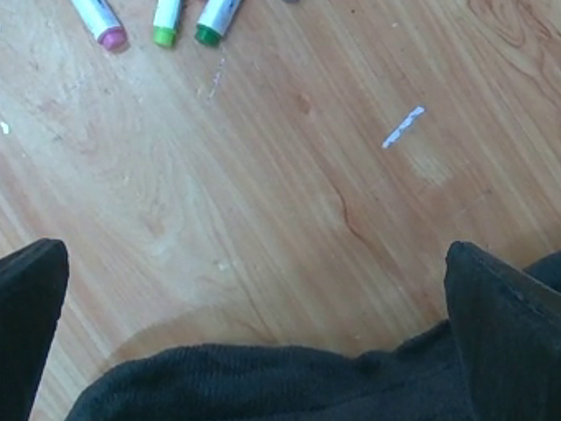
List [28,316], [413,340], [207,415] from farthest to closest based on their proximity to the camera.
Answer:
1. [413,340]
2. [207,415]
3. [28,316]

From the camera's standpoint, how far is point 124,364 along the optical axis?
10.92 inches

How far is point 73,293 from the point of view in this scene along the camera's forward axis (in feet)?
1.001

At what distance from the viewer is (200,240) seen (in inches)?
11.96

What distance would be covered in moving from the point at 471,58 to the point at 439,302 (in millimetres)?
116

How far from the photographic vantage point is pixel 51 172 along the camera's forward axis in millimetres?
301

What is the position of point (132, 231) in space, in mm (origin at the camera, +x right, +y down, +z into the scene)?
(-69, 10, 303)

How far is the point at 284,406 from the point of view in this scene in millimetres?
245

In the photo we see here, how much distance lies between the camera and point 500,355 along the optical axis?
0.382 feet

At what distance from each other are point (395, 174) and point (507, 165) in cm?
5.3

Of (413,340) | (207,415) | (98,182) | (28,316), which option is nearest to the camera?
(28,316)

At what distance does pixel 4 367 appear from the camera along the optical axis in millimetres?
121

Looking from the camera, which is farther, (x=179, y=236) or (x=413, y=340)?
(x=179, y=236)

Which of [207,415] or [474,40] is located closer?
[207,415]

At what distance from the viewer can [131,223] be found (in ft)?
0.994

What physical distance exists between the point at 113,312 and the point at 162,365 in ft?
0.165

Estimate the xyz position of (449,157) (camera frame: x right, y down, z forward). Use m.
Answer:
(0.080, -0.025, 0.302)

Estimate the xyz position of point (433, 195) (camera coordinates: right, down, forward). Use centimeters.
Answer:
(7.2, -0.7, 30.3)

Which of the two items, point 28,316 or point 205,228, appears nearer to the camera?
point 28,316

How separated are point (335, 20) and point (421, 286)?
0.131 meters

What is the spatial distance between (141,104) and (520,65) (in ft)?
0.589

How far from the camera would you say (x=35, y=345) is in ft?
0.443

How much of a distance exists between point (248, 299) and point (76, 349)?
0.085m
